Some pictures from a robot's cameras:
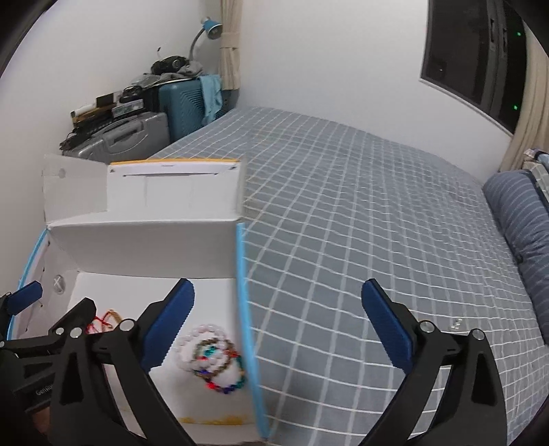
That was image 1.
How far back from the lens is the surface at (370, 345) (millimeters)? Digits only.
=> 247
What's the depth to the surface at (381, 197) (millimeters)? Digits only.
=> 587
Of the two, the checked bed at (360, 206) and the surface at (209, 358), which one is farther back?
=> checked bed at (360, 206)
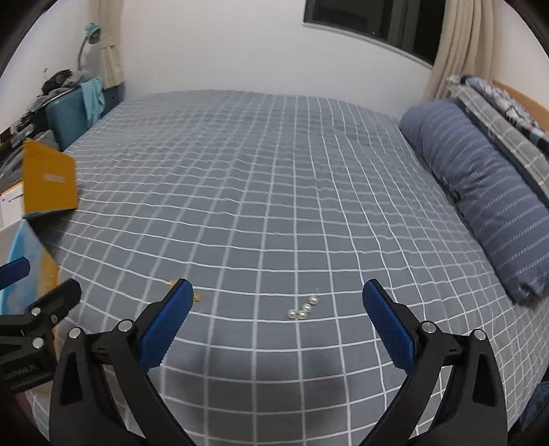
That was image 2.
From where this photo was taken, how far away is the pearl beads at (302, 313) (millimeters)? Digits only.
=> 235
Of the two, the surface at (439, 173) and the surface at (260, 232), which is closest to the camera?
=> surface at (260, 232)
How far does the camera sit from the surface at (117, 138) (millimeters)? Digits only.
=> 562
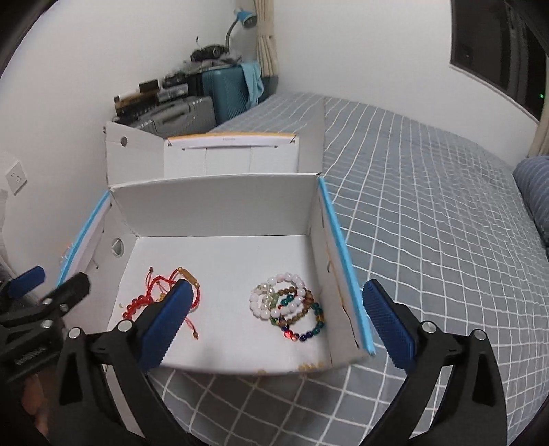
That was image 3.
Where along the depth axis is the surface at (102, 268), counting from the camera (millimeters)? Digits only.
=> 228
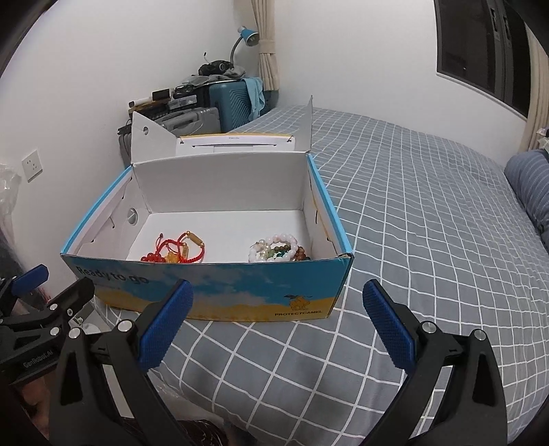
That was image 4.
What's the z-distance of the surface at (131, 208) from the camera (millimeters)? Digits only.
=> 322
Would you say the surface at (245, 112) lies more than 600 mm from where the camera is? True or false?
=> true
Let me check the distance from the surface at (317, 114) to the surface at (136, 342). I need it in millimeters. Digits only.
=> 1204
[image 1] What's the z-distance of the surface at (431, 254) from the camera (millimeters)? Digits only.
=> 420
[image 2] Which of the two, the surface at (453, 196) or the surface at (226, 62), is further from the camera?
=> surface at (226, 62)
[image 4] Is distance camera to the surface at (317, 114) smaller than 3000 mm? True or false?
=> true
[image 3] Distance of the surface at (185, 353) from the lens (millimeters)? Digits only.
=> 208
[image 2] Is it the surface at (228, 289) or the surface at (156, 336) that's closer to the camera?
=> surface at (156, 336)
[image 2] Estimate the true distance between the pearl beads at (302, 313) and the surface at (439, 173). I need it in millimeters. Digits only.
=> 676
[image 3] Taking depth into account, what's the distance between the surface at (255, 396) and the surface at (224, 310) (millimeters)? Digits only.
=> 121
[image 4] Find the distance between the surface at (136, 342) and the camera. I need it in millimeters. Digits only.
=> 56
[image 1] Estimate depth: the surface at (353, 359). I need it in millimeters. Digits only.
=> 231
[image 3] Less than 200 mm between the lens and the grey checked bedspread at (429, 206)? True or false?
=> false
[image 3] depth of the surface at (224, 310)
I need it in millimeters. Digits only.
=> 256
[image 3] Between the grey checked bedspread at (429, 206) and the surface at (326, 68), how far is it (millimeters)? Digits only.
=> 938
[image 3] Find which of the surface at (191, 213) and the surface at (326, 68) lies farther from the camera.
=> surface at (326, 68)
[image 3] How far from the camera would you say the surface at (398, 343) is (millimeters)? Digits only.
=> 65
